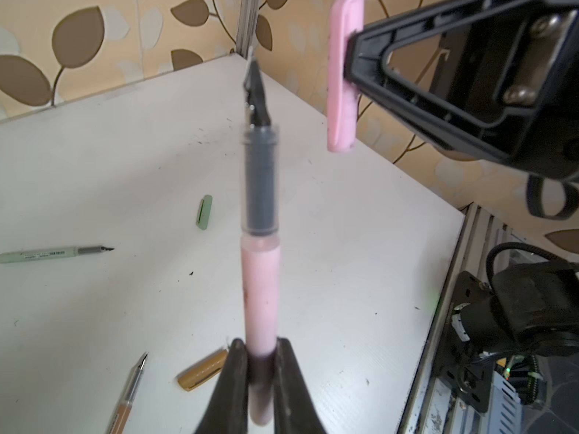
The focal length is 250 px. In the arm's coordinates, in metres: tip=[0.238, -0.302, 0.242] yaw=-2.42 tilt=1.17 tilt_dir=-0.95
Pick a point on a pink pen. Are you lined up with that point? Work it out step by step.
Pink pen: at (260, 224)
Where the gripper would land if lowered vertically: (261, 351)
Error right in the image ≈ -0.011 m
Error up in the image ≈ 0.021 m
Image right, in the arm's axes = (cos(yaw), sin(yaw)) = (cos(-2.42), sin(-2.42)) = (-0.751, -0.661)
Image up, in the arm's axes = (-sin(yaw), cos(yaw)) = (0.661, -0.751)
Move = error right × image right + error up × image up = -0.011 × (-0.751, -0.661) + 0.021 × (0.661, -0.751) = (0.022, -0.009) m
Goal = tip + move = (0.238, -0.302) + (0.022, -0.009) = (0.260, -0.311) m
Length of the move = √(0.022² + (-0.009)²) = 0.024 m
Lined up (within 0.02 m)? 0.024 ≥ 0.02, so no
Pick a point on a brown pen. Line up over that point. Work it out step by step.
Brown pen: at (120, 417)
Where the gripper would land if lowered vertically: (261, 351)
Error right in the image ≈ -0.088 m
Error up in the image ≈ -0.014 m
Image right, in the arm's axes = (cos(yaw), sin(yaw)) = (cos(-2.42), sin(-2.42)) = (-0.751, -0.661)
Image up, in the arm's axes = (-sin(yaw), cos(yaw)) = (0.661, -0.751)
Move = error right × image right + error up × image up = -0.088 × (-0.751, -0.661) + (-0.014) × (0.661, -0.751) = (0.057, 0.069) m
Goal = tip + move = (0.238, -0.302) + (0.057, 0.069) = (0.295, -0.233) m
Length of the move = √(0.057² + 0.069²) = 0.089 m
Already lined up (within 0.02 m)? 0.089 ≥ 0.02, so no
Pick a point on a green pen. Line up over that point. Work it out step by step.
Green pen: at (64, 252)
Where the gripper would land if lowered vertically: (261, 351)
Error right in the image ≈ -0.204 m
Error up in the image ≈ 0.137 m
Image right, in the arm's axes = (cos(yaw), sin(yaw)) = (cos(-2.42), sin(-2.42)) = (-0.751, -0.661)
Image up, in the arm's axes = (-sin(yaw), cos(yaw)) = (0.661, -0.751)
Move = error right × image right + error up × image up = -0.204 × (-0.751, -0.661) + 0.137 × (0.661, -0.751) = (0.244, 0.032) m
Goal = tip + move = (0.238, -0.302) + (0.244, 0.032) = (0.482, -0.270) m
Length of the move = √(0.244² + 0.032²) = 0.246 m
Already lined up (within 0.02 m)? 0.246 ≥ 0.02, so no
